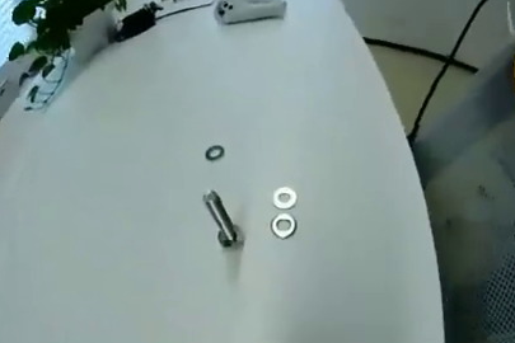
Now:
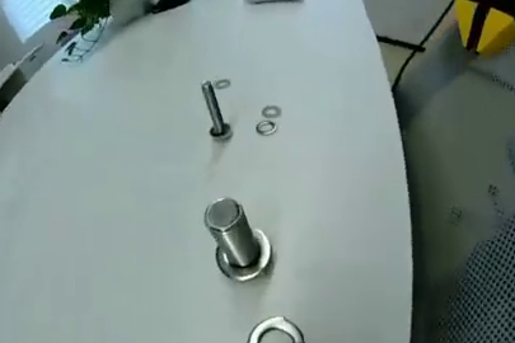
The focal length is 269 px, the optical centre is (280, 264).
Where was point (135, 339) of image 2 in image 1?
out of view
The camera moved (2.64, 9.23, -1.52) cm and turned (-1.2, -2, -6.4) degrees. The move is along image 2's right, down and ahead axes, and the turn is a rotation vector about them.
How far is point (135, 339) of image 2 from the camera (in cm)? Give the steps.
In image 1: out of view, so can't triangulate
Depth: about 17.2 cm
